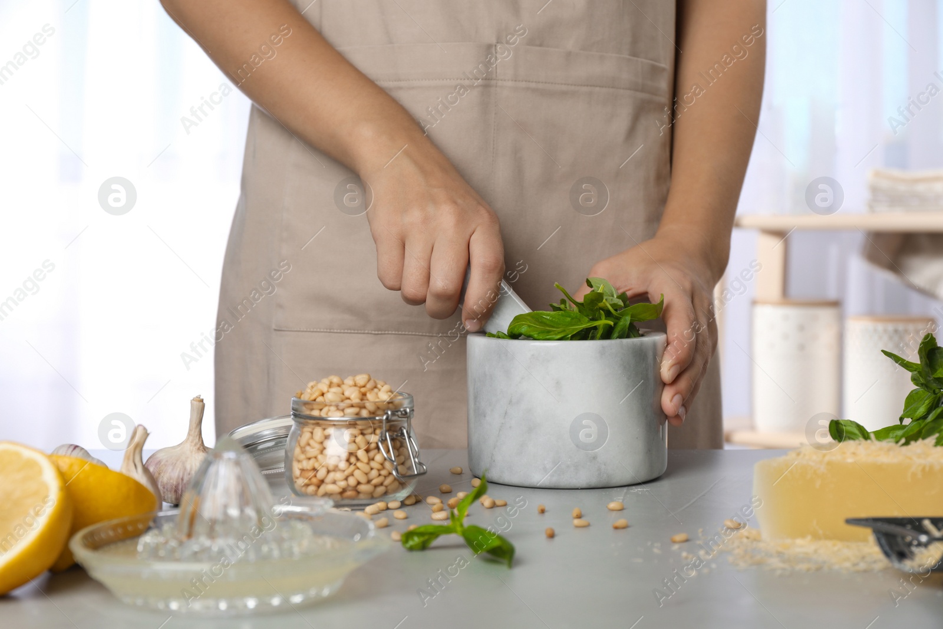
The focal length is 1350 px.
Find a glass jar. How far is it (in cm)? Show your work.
Position in the image: (353, 451)
Endpoints: (285, 451), (417, 449)
Span in pixels = √((417 - 285)² + (451 - 449)²) = 132 px
Physical span ≈ 8.4 cm
Distance = focal length · physical span / span in pixels = 1350 · 8.4 / 132 = 85.9 cm
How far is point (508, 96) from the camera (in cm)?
114.7
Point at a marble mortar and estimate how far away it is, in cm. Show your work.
Position in the image: (566, 411)
Endpoints: (468, 407), (664, 415)
Span in pixels = √((664 - 468)² + (415 - 407)²) = 196 px
Physical span ≈ 13.2 cm
Distance = focal length · physical span / span in pixels = 1350 · 13.2 / 196 = 90.9 cm
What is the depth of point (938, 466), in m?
0.773
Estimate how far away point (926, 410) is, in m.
0.842
